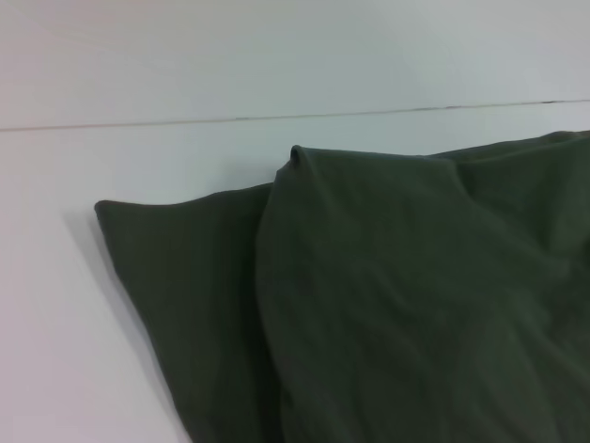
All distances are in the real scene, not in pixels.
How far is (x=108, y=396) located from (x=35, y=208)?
4.09 inches

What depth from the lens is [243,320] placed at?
0.861 ft

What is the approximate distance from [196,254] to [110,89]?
5.31 inches

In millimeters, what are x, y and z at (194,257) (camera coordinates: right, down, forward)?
(-49, 17, 278)

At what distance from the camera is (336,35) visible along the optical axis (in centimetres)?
47.6

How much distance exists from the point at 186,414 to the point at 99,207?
113mm

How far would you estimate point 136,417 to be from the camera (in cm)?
22.1

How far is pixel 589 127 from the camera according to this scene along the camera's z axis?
484 millimetres

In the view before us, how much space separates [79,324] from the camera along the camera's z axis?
241 millimetres

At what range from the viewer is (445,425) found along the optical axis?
249 mm

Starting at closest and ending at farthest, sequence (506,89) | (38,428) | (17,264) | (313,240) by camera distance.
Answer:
(38,428)
(17,264)
(313,240)
(506,89)

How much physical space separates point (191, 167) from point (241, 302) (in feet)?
0.304

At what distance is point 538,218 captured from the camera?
37.0 cm

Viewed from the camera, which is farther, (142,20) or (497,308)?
(142,20)

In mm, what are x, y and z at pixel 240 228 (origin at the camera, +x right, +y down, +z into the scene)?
(-29, 3, 298)

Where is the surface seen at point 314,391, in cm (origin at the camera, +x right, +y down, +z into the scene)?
(0.8, 7.2, 24.4)

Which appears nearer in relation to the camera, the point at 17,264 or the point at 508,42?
the point at 17,264

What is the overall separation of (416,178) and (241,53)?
0.163 m

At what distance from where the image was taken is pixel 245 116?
368 millimetres

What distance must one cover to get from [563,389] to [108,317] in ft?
0.706

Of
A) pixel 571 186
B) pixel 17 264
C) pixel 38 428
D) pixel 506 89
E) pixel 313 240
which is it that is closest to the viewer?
pixel 38 428

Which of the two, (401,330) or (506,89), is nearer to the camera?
(401,330)

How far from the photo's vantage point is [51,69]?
1.142 feet
